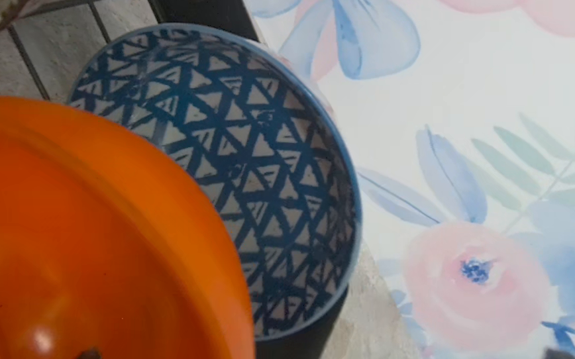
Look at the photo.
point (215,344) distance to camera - 9.4 cm
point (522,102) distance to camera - 28.4 cm
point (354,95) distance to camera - 33.0 cm
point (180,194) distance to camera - 9.9 cm
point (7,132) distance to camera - 8.7 cm
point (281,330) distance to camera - 17.7 cm
